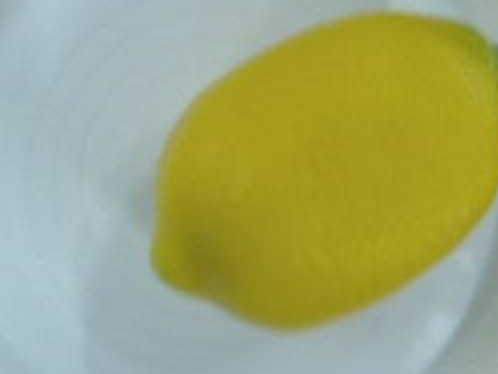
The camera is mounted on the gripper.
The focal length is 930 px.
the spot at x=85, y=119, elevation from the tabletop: 0.0 centimetres
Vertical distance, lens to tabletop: 24.8 centimetres
